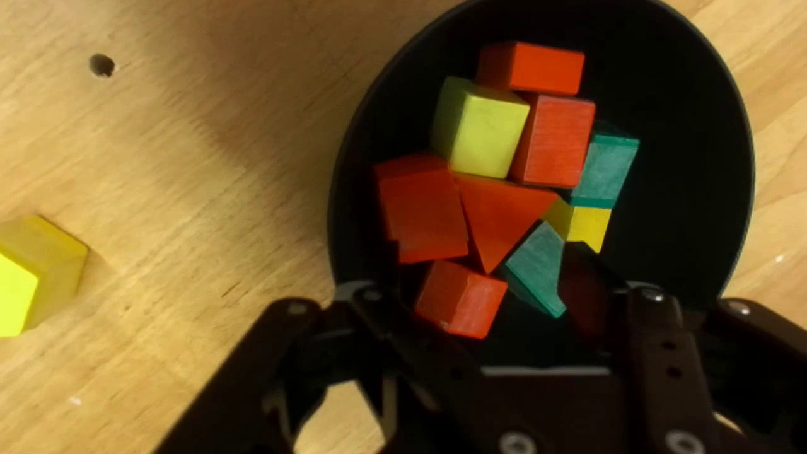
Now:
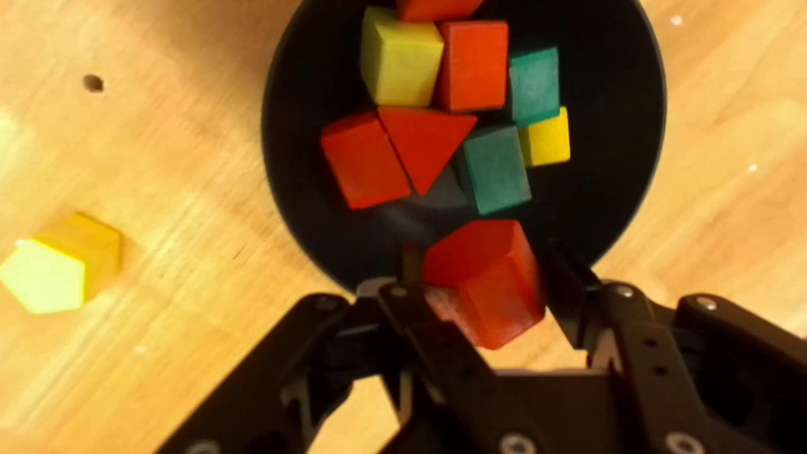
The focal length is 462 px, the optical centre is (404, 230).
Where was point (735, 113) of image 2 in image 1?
[768, 202]
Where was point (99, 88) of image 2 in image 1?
[108, 72]
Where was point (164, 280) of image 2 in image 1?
[131, 313]
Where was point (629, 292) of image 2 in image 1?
on the gripper
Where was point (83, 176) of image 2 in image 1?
[58, 172]
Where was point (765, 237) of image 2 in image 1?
hidden
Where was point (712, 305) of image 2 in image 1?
on the gripper
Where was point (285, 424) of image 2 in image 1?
on the gripper
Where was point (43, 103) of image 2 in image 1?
[32, 78]
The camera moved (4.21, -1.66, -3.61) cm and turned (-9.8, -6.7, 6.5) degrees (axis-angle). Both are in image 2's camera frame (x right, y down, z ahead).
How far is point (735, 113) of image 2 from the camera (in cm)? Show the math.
Same point in image 1: (768, 202)
Lens distortion: small
With the camera's turn undone = (768, 202) rotated by (9.8, 6.7, -6.5) degrees = (869, 62)
Shift in x = 869 - 735 = 134 px
Pixels from centre = 869 - 404 = 465 px
Depth = (focal length * move right - pixels from centre * move ahead) / shift = (462 * 4.21 - 465 * (-3.61)) / 134 = (1945.02 - (-1678.65)) / 134 = 3623.67 / 134 = 27.0 cm
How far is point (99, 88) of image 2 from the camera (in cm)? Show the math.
Same point in image 1: (108, 72)
Lens distortion: small
With the camera's turn undone = (108, 72) rotated by (9.8, 6.7, -6.5) degrees = (143, 25)
Shift in y = 25 - 88 = -63 px
Pixels from centre = 25 - 230 = -205 px
Depth = (focal length * move down - pixels from centre * move ahead) / shift = (462 * (-1.66) - (-205) * (-3.61)) / (-63) = (-766.92 - 740.05) / (-63) = -1506.97 / (-63) = 23.9 cm
